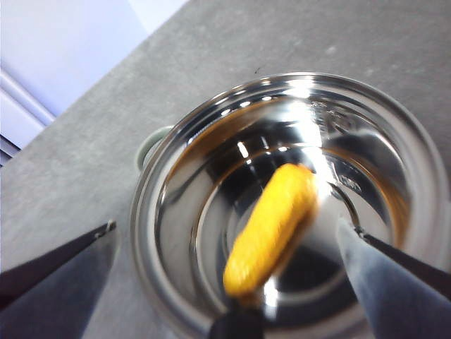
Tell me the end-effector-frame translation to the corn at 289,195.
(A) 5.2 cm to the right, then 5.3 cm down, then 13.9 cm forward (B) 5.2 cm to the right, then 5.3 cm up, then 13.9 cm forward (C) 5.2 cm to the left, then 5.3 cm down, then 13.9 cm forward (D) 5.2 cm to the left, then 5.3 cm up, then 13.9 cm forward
A

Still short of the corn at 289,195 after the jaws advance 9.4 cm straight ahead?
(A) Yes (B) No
A

